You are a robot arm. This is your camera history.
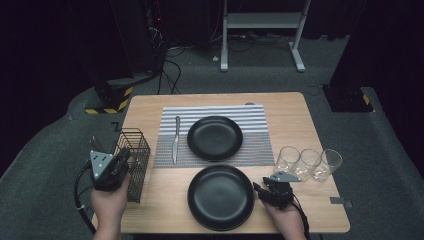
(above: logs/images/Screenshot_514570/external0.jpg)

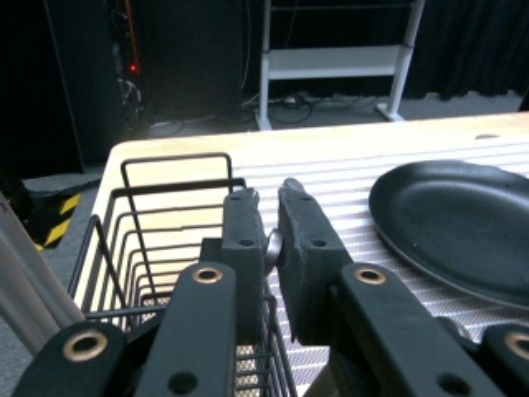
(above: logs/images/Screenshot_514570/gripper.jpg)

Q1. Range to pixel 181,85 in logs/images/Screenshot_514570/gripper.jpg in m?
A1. Approximately 1.80 m.

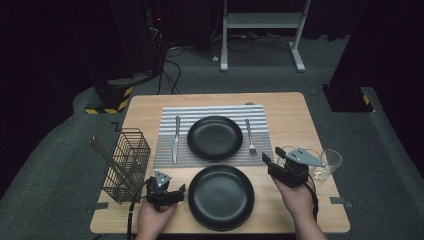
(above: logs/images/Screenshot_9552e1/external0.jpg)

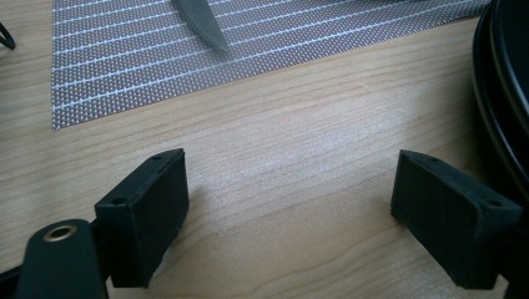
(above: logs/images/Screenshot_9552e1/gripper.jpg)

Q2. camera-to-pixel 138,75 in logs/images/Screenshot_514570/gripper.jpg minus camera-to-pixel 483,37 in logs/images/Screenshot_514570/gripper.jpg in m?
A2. Approximately -0.34 m.

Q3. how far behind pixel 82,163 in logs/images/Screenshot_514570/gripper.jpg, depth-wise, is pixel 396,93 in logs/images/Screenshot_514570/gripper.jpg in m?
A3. Approximately 0.61 m.

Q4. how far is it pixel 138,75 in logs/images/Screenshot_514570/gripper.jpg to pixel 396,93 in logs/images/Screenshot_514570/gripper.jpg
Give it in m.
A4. Approximately 1.36 m.

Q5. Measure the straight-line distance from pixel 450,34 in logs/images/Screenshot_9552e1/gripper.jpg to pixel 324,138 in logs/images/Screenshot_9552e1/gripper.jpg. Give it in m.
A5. Approximately 0.10 m.

